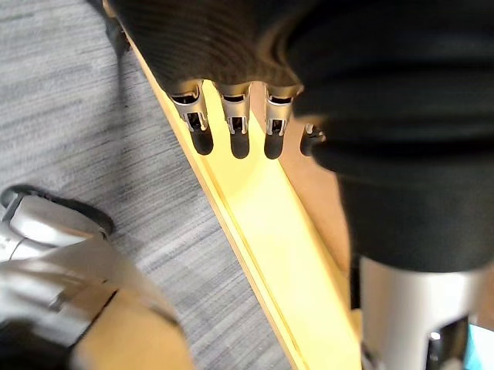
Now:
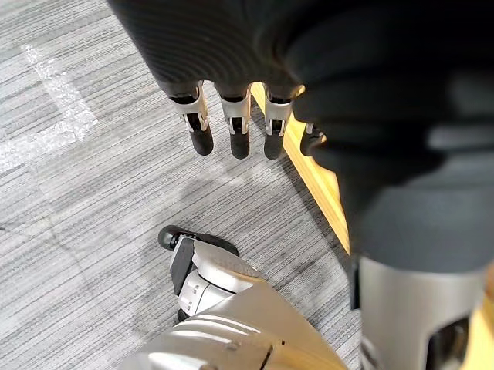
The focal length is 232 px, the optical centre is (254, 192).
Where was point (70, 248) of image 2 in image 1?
out of view
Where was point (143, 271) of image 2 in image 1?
out of view
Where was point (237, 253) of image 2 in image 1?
[112, 225]
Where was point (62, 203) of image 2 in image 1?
out of view
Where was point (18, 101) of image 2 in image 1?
out of view
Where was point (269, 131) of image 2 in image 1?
on the gripper
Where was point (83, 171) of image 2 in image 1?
out of view
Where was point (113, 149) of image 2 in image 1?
out of view
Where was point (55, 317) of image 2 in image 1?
out of view
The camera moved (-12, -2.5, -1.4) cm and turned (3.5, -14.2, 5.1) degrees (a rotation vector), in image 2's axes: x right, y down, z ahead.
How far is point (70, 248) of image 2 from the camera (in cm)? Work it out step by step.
Match in image 1: out of view, so can't triangulate
Depth ≈ 50.5 cm
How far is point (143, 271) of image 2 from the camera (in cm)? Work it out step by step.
Match in image 1: out of view, so can't triangulate
Depth ≈ 52.4 cm
